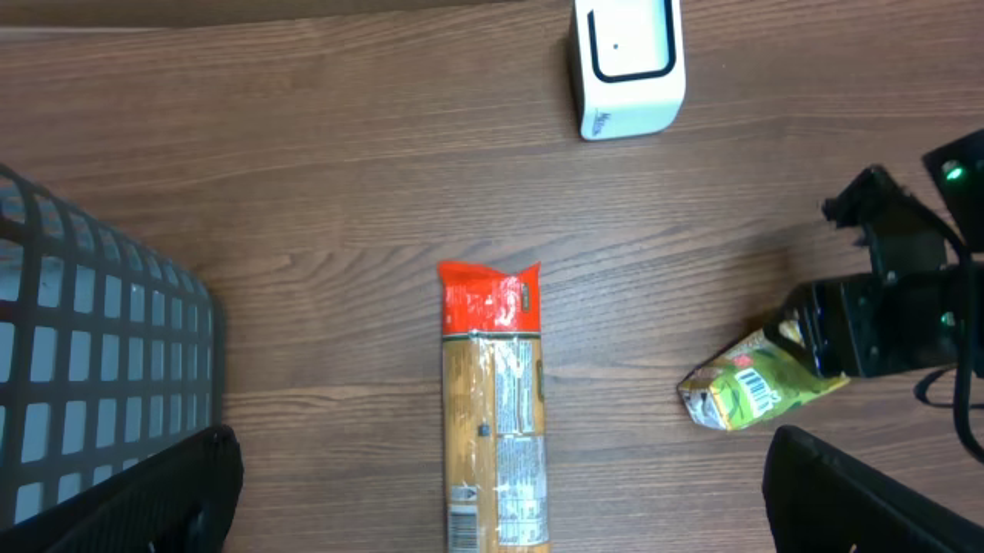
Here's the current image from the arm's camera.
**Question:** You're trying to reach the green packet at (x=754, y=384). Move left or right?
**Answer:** From what I can see, right.

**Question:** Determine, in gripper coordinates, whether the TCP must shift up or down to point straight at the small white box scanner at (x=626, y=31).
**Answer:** It's up in the gripper's frame.

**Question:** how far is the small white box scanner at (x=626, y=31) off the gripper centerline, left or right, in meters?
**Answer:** It's 0.111 meters right.

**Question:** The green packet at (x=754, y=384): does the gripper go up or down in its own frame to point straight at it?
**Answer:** Move down.

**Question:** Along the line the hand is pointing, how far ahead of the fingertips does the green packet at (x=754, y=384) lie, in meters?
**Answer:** Around 0.235 meters to go.

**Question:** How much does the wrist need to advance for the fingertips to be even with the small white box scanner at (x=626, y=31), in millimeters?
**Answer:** 405 millimeters from the fingertips.

